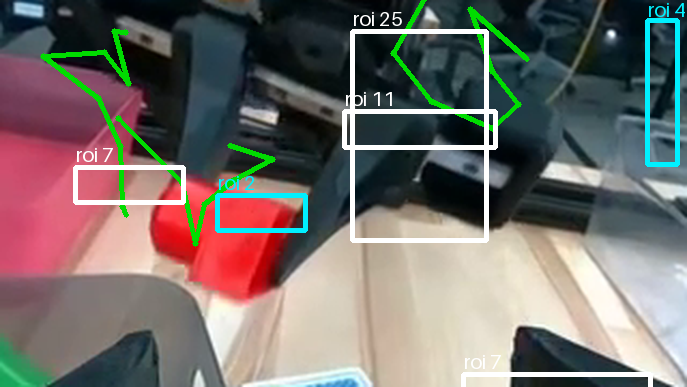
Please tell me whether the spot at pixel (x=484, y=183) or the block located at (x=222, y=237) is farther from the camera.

the spot at pixel (x=484, y=183)

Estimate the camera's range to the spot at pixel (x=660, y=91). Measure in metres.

4.356 meters

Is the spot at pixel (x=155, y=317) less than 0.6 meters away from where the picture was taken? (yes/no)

yes

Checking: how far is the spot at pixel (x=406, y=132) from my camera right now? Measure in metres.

0.254 meters

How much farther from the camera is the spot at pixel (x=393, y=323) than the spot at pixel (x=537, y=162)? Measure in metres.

0.175 meters

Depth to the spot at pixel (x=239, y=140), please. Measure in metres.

0.619 meters

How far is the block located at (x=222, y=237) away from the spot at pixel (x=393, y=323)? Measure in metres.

0.231 meters

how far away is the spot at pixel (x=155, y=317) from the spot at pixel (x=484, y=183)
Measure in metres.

0.144 meters

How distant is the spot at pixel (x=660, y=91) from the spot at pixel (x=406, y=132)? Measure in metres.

4.525 meters

